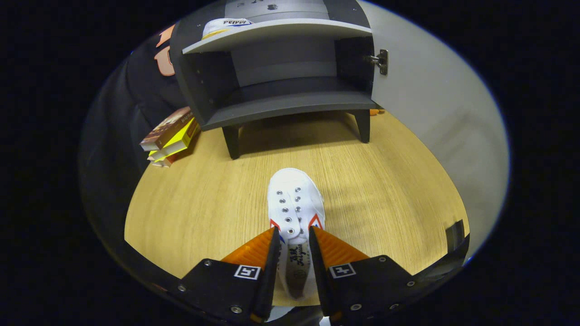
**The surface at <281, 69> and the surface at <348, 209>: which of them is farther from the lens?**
That would be the surface at <281, 69>.

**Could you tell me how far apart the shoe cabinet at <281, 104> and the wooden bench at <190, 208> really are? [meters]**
Just about 0.319 metres.

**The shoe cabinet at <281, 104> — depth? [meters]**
It's about 0.255 metres away.

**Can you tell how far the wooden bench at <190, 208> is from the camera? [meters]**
0.264 metres.

